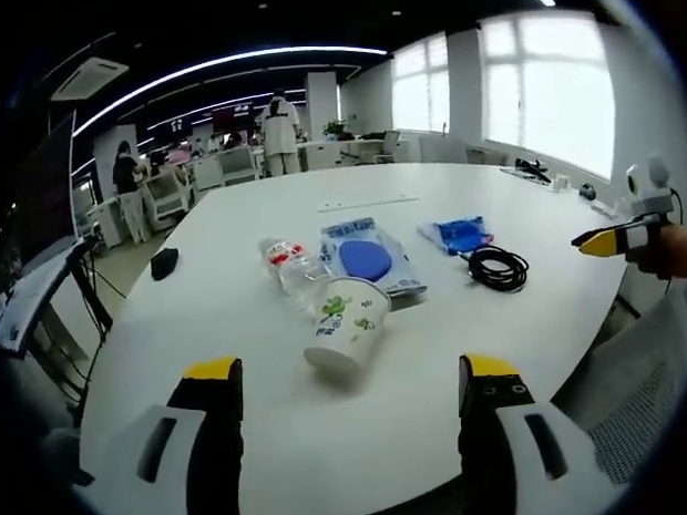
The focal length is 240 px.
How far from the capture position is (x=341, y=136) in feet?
11.24

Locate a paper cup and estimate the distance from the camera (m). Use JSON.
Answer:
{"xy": [347, 321], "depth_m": 0.193}

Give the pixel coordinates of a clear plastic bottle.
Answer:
(285, 263)

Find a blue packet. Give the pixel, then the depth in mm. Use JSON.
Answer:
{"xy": [460, 233], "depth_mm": 410}

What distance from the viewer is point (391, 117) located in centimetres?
442.3

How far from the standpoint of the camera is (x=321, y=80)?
15.853 ft

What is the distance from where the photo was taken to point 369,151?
3455mm

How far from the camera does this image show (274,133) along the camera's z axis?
7.807 ft

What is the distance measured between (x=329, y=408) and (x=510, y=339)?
8.42 inches

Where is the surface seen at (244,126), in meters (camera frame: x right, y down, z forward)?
(-1.407, -1.829, 2.697)

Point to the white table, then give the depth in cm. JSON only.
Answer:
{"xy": [266, 436], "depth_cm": 14.9}

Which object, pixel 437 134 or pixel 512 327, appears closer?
pixel 512 327

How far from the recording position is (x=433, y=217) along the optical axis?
0.52 m

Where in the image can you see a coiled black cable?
(498, 268)

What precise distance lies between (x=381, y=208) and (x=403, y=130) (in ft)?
14.80

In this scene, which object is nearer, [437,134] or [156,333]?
[156,333]

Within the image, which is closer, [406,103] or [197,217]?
[197,217]

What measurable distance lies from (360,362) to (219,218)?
0.61 m

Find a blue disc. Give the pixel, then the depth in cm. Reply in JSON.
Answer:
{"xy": [371, 257], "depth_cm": 35.9}

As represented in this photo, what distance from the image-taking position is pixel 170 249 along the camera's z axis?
1.349ft

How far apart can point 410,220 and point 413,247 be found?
124 millimetres

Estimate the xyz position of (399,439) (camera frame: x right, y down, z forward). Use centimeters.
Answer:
(4.4, 14.8, 14.4)

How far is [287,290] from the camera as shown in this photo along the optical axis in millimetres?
302
